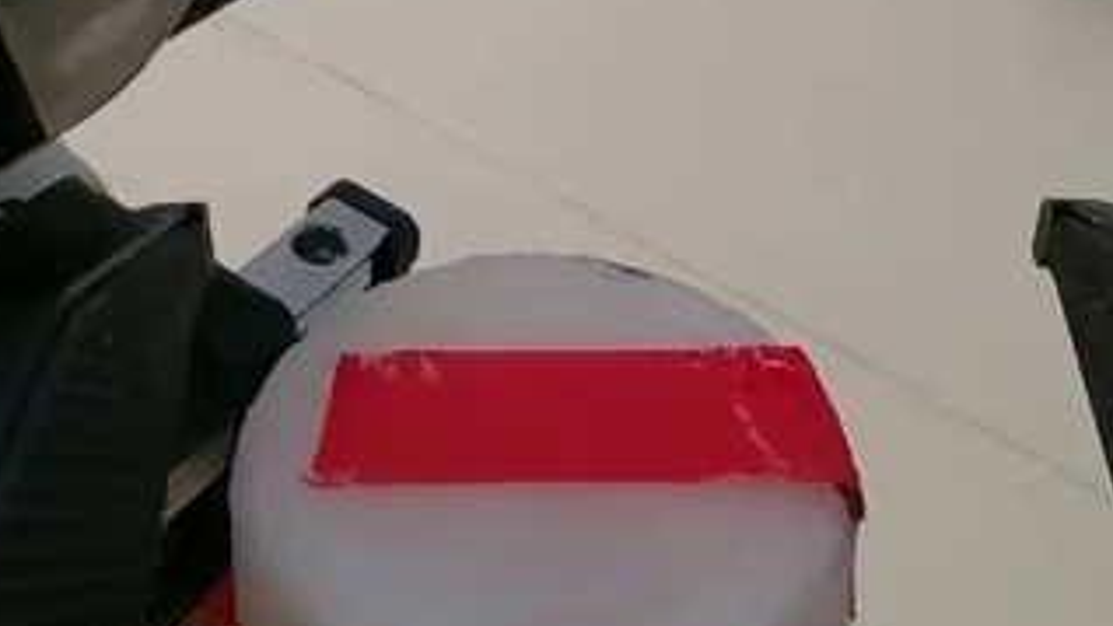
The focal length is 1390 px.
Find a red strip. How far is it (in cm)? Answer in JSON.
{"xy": [687, 414], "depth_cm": 9.8}
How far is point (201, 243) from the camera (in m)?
0.086
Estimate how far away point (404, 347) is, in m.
0.104
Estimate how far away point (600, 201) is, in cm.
41.4
